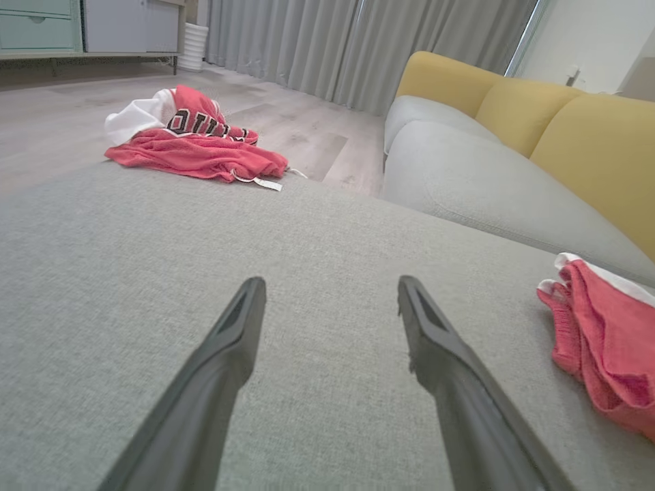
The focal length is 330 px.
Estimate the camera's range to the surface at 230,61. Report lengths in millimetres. Measured from the camera, the surface at 230,61 is 3628 mm away.
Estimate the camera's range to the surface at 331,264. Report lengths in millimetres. Measured from the camera, the surface at 331,264 is 286 mm away.
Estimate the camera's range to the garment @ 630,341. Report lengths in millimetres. Measured from the camera, the garment @ 630,341 is 224 mm away.
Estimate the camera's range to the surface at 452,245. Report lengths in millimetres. Measured from the camera, the surface at 452,245 is 380 mm away.
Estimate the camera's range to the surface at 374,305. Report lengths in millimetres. Measured from the camera, the surface at 374,305 is 255 mm away.
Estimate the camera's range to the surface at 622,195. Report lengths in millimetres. Measured from the camera, the surface at 622,195 is 906 mm away.
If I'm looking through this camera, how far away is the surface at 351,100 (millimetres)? The range from the camera to the surface at 351,100 is 3587 mm.
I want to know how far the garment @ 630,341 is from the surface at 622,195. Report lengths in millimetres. The garment @ 630,341 and the surface at 622,195 are 940 mm apart.
